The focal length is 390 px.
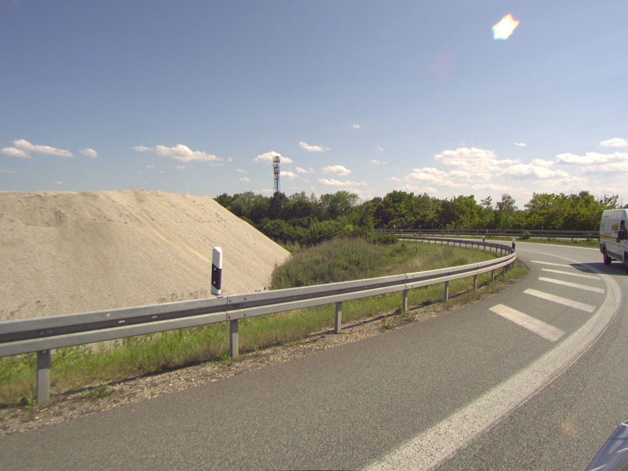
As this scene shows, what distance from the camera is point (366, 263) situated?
38.6 metres

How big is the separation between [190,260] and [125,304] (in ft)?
27.7

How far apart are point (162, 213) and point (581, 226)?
53935 millimetres

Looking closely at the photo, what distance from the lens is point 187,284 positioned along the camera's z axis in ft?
92.1

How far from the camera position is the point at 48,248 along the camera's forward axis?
24.9 m

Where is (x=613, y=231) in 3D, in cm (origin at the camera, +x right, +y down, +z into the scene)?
(1346, -16, 1727)

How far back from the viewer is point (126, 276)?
2552cm

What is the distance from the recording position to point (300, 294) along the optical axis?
114 ft

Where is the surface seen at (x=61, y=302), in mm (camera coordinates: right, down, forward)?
(-14119, 3588, 22044)

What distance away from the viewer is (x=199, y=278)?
29948mm

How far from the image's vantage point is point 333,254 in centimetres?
3985

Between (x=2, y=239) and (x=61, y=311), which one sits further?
(x=2, y=239)

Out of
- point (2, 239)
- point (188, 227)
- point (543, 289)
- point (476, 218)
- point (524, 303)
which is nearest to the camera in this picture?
point (524, 303)

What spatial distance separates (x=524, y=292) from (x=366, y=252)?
30.9 m

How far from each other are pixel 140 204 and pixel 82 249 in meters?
10.0

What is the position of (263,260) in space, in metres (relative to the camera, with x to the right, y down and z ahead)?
(-5.84, 2.80, 44.80)

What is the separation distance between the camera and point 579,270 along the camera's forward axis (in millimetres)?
15532

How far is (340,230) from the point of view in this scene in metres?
60.2

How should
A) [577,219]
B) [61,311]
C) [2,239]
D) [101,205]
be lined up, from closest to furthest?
[61,311] → [2,239] → [101,205] → [577,219]

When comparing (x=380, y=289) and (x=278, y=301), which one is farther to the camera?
(x=278, y=301)

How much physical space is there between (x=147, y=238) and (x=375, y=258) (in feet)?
71.4

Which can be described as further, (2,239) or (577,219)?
(577,219)

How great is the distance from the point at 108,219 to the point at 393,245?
3479 cm
